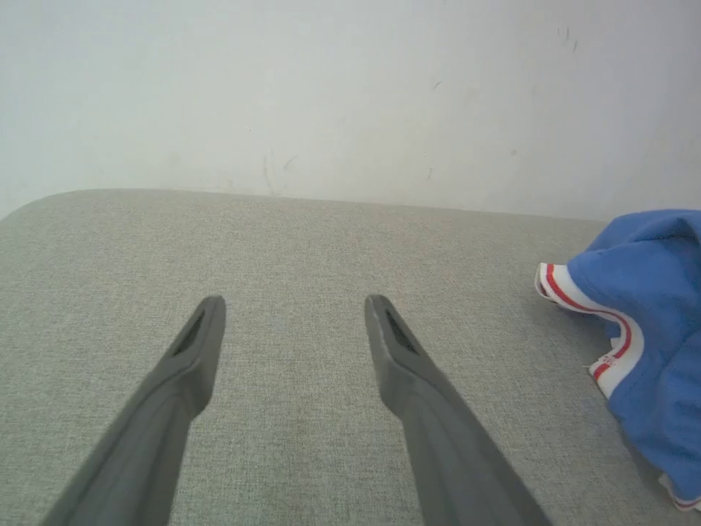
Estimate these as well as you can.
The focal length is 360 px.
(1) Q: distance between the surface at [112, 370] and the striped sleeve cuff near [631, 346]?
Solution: Somewhere around 0.298 metres.
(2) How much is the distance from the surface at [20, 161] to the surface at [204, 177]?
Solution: Best guess: 0.285 metres.
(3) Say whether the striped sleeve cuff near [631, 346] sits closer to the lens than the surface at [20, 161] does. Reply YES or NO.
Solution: YES
